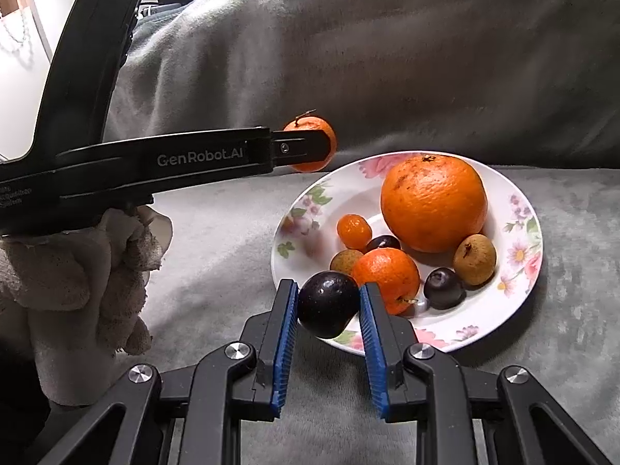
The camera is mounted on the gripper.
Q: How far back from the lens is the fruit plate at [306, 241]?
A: 22.6 cm
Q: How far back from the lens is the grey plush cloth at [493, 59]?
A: 21.3 cm
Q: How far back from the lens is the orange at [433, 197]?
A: 17.8 cm
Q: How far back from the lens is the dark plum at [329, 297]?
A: 11.5 cm
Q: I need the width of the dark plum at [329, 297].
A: 2.2 cm
